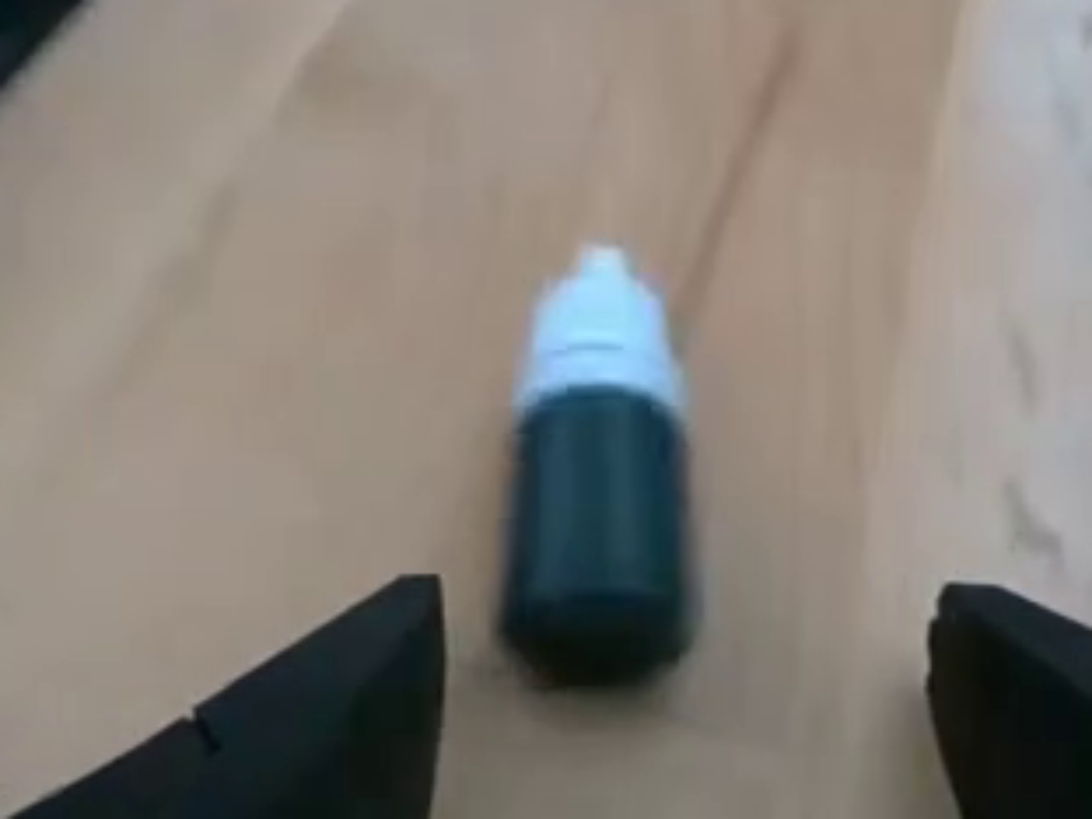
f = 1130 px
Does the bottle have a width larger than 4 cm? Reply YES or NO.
NO
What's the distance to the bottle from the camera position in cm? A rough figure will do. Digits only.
10
